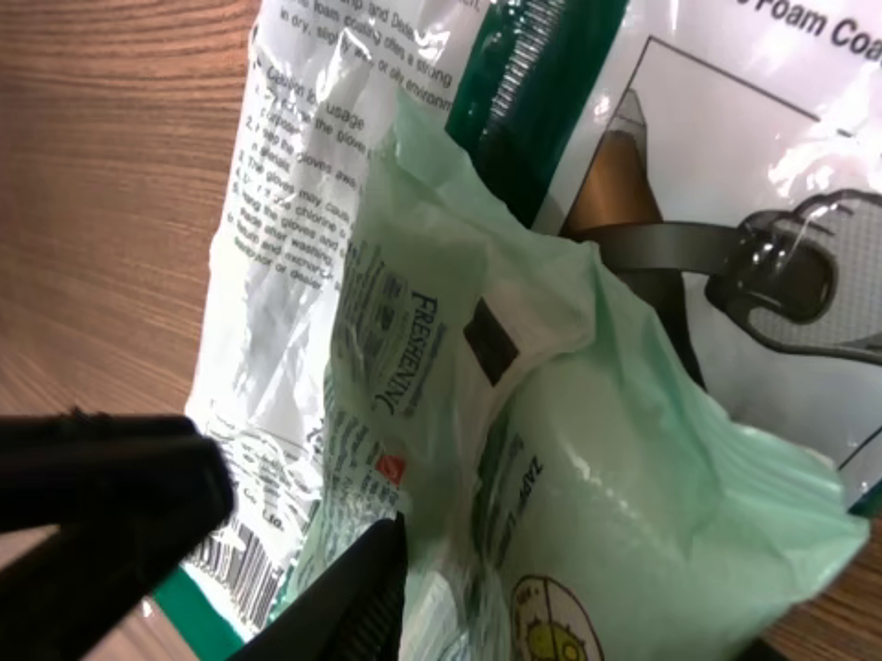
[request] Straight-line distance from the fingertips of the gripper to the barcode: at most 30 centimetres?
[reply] Yes.
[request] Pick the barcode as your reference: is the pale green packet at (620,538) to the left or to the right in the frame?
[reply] Right.
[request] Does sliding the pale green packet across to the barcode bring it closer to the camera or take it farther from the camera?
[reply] Farther.
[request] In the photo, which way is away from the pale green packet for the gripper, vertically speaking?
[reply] Down.
